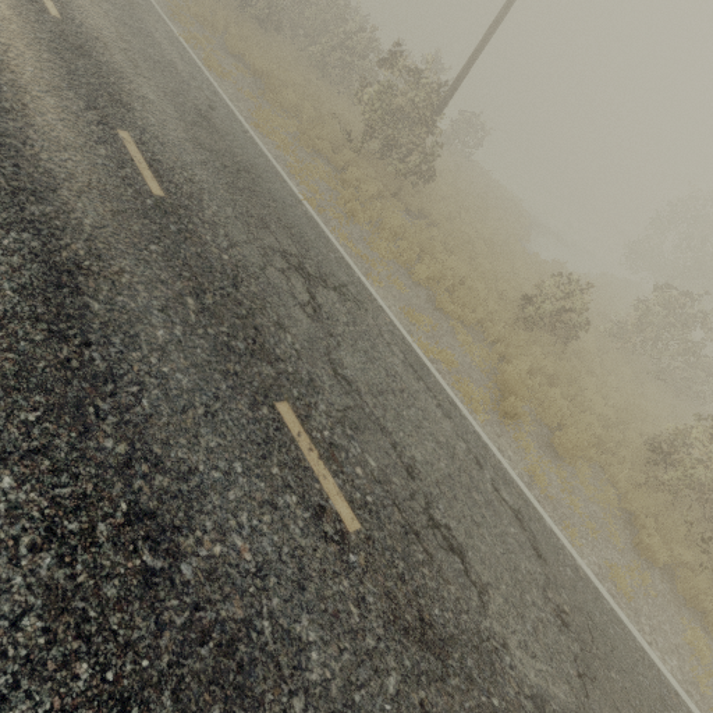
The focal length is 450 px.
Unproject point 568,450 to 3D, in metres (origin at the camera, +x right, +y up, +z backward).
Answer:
(4.36, -1.92, -8.71)

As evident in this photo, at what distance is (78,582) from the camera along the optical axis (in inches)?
131

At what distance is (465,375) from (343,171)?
7.26 metres

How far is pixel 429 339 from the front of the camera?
9.39 metres

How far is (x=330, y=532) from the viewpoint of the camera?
15.0 feet

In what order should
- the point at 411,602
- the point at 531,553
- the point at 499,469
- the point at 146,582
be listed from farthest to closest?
the point at 499,469 → the point at 531,553 → the point at 411,602 → the point at 146,582

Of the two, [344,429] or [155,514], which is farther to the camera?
[344,429]

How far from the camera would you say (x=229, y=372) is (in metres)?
5.42

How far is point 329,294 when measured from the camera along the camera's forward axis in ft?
26.2

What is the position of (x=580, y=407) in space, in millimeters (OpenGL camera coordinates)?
(5518, -1254, -10501)

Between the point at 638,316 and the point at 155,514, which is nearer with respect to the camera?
the point at 155,514

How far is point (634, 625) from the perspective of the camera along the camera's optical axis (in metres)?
6.34

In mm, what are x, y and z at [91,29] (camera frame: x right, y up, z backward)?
(-5590, 6941, -10258)

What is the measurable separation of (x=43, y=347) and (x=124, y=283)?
1352 mm

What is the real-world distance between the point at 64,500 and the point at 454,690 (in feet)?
12.6

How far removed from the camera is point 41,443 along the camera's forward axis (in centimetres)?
389

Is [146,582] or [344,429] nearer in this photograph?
[146,582]

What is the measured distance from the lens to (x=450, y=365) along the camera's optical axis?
353 inches

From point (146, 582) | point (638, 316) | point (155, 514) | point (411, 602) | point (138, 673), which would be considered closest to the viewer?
point (138, 673)

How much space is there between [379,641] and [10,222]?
5963 mm

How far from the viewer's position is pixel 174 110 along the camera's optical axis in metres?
9.75

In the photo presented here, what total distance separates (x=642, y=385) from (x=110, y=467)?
17.3 m

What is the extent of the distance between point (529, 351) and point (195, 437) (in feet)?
30.8
